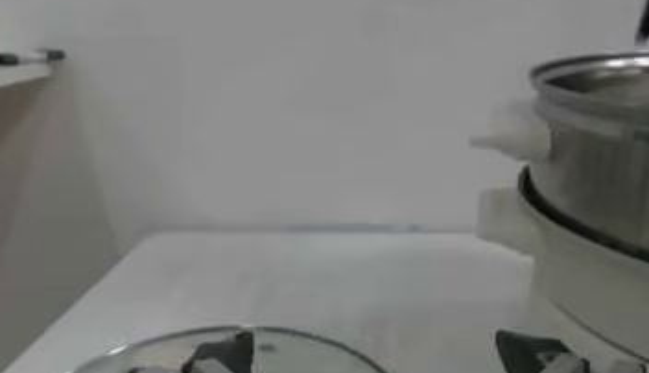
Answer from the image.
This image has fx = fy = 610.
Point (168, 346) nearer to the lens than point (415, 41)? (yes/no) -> yes
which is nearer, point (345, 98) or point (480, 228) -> Going with point (480, 228).
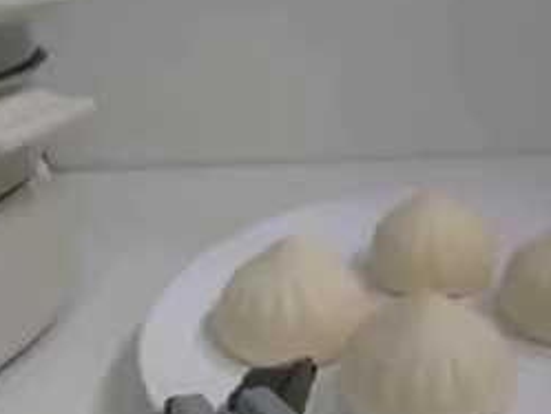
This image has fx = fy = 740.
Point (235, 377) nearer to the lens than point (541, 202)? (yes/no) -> yes
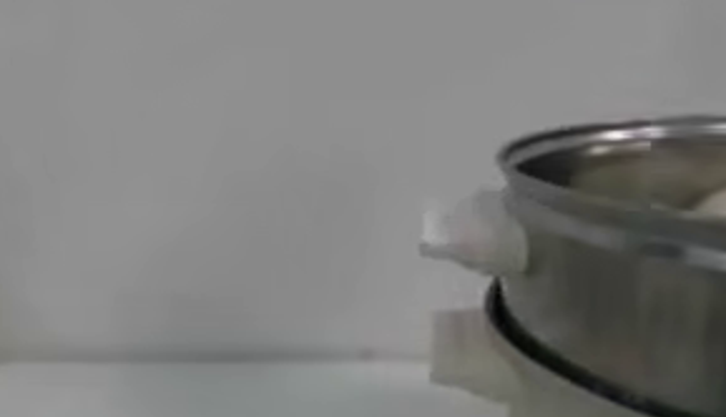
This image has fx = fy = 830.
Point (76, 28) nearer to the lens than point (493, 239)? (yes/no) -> no
